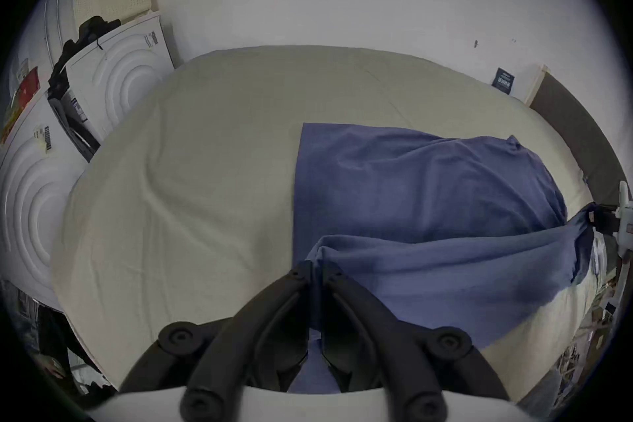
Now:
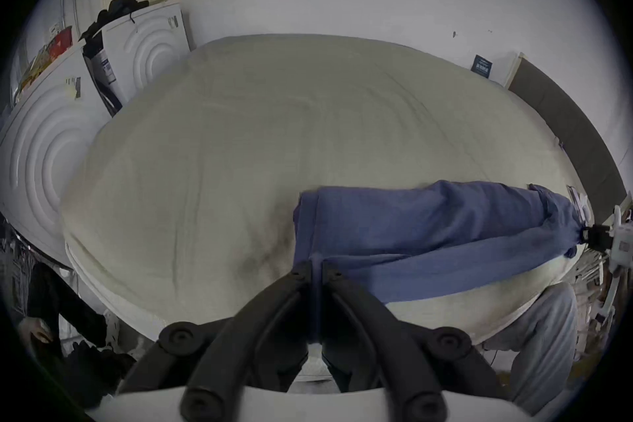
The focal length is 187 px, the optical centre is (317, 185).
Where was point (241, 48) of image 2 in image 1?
[218, 72]
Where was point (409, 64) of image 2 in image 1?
[431, 93]
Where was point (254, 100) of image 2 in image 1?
[198, 204]
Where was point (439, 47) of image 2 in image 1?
[458, 58]
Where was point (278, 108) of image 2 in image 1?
[226, 233]
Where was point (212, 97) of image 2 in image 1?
[156, 184]
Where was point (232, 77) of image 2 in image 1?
[185, 139]
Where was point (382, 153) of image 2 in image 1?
hidden
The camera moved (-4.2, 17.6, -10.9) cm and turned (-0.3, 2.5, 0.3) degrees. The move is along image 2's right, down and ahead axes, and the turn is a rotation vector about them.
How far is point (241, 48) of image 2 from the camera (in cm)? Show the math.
In image 1: (218, 72)
Lens distortion: too large to triangulate
Depth by eye ≈ 55.7 cm
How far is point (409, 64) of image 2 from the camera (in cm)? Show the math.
In image 1: (431, 93)
Lens distortion: too large to triangulate
Depth by eye ≈ 51.3 cm
